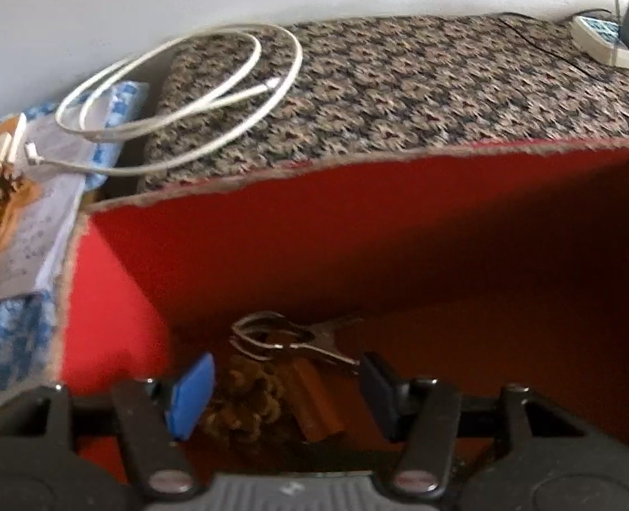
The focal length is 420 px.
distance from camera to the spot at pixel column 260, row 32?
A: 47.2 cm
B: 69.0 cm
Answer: A: 47.2 cm
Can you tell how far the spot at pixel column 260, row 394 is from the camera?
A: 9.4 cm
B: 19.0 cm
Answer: B: 19.0 cm
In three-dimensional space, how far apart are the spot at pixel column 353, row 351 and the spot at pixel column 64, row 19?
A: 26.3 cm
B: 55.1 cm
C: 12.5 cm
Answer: B: 55.1 cm
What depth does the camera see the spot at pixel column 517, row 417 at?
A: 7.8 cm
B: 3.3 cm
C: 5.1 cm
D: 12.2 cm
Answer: A: 7.8 cm
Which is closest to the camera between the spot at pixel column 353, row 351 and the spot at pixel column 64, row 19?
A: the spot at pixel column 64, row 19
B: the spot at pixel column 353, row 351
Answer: B: the spot at pixel column 353, row 351
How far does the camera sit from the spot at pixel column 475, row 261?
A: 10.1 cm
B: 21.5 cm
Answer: B: 21.5 cm
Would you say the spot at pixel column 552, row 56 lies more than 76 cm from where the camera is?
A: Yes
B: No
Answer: B: No
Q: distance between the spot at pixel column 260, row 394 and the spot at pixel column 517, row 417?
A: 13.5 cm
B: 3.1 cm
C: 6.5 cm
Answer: A: 13.5 cm
